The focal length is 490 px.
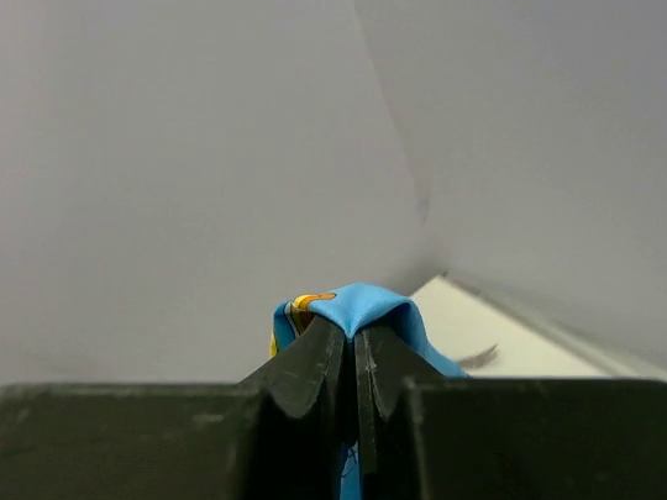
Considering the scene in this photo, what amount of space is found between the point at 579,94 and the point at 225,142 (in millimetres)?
472

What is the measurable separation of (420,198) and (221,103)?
407mm

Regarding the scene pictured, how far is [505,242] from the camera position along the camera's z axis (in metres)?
0.76

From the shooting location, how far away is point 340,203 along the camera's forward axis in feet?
2.81

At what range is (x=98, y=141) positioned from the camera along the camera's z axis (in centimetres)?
62.7

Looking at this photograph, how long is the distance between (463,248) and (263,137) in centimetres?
40.6

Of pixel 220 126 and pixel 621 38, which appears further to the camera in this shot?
pixel 220 126

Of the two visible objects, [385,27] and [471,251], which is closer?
[385,27]

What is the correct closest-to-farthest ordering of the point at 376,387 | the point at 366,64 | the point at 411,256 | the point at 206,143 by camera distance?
1. the point at 376,387
2. the point at 206,143
3. the point at 366,64
4. the point at 411,256

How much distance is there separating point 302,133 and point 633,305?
530 millimetres

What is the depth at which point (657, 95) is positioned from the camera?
0.43 metres

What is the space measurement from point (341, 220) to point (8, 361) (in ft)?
1.75

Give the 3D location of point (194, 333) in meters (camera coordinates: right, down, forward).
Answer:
(-0.223, 0.135, 0.794)

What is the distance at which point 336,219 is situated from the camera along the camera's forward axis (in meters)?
0.86

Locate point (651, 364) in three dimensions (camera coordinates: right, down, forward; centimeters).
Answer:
(42.8, 15.5, 63.9)

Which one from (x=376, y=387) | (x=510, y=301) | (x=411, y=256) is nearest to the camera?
(x=376, y=387)

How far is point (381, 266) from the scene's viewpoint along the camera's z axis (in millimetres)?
953

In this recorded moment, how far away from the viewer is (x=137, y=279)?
717 millimetres

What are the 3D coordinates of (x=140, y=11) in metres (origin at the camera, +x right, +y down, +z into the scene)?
(-0.241, -0.297, 0.600)

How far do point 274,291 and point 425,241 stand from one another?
0.33 metres

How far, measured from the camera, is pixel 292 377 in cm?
8.3

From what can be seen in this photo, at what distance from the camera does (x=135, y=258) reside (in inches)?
27.71
